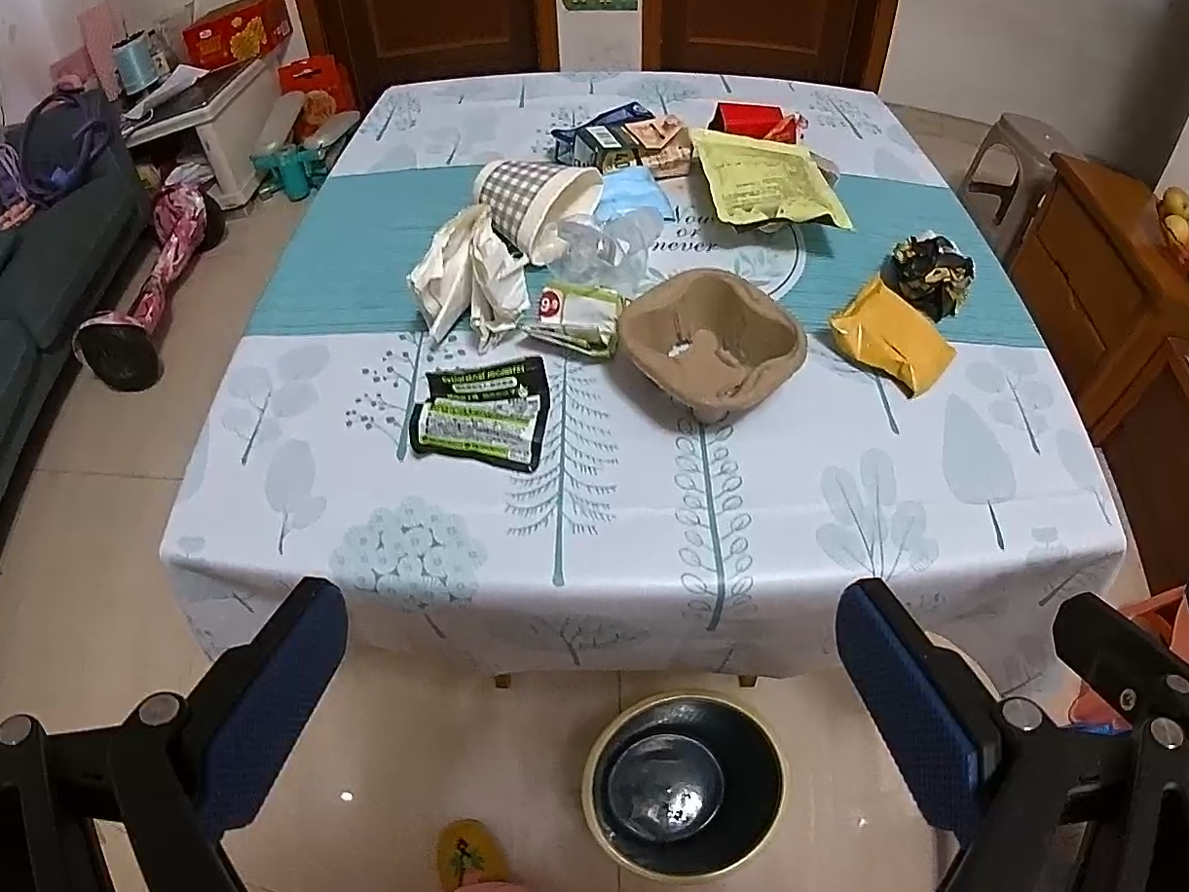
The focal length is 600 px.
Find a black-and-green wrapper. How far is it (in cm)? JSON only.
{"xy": [481, 418], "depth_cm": 34.6}
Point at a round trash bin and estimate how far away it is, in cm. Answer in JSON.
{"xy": [683, 786], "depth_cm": 76.6}
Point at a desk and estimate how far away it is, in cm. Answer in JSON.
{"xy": [783, 527], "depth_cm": 32.0}
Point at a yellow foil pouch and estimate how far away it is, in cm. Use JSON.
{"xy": [892, 340], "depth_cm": 37.6}
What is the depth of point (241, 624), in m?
0.37
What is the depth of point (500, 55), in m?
2.00
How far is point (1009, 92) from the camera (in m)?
1.79
